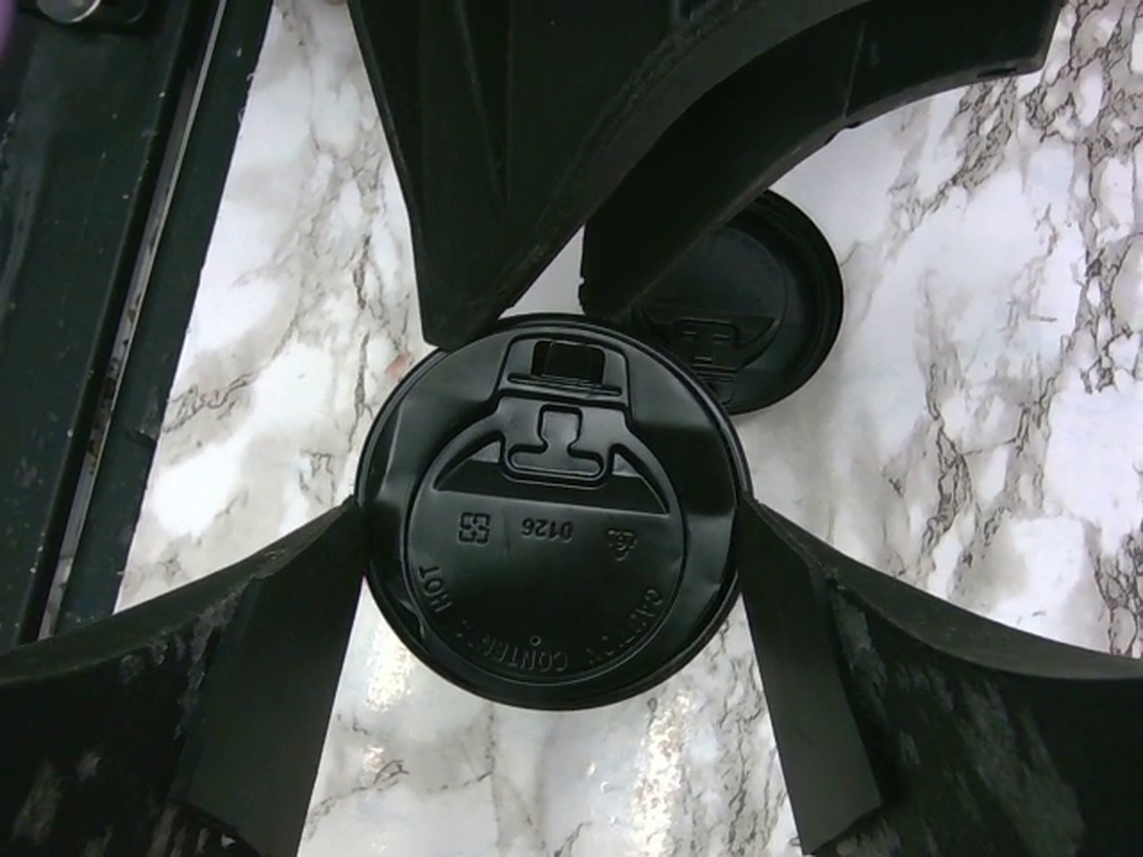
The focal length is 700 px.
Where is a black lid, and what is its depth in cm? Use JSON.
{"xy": [549, 507], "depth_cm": 14.5}
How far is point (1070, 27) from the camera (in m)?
0.273
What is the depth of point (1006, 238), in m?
0.266
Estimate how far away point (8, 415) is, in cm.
28.8
